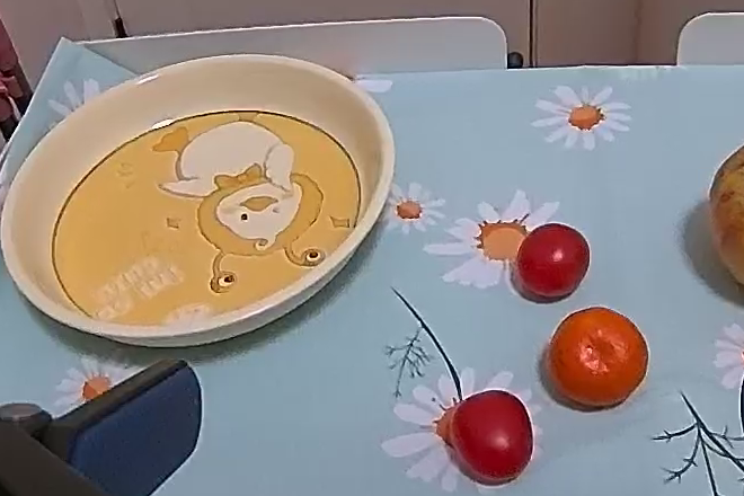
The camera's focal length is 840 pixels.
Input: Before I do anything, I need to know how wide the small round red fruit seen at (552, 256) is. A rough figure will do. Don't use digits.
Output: Three centimetres.
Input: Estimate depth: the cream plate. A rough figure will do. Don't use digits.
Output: Forty-two centimetres.
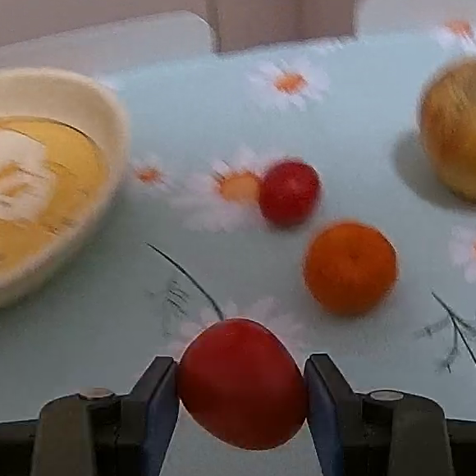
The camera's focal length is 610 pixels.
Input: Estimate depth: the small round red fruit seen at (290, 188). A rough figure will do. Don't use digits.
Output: Twenty-eight centimetres.
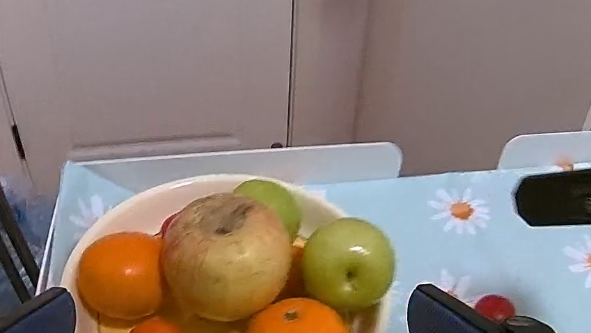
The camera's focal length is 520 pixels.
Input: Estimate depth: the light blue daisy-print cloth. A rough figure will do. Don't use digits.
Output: Thirty-eight centimetres.
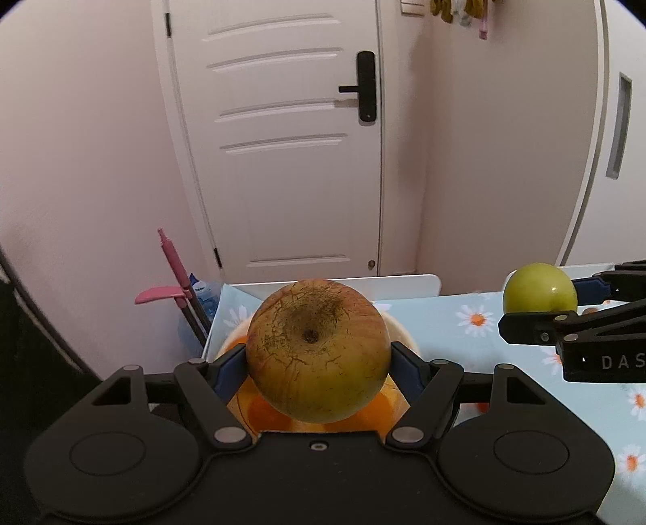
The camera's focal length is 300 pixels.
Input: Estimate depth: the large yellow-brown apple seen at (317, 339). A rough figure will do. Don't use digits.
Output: Twelve centimetres.
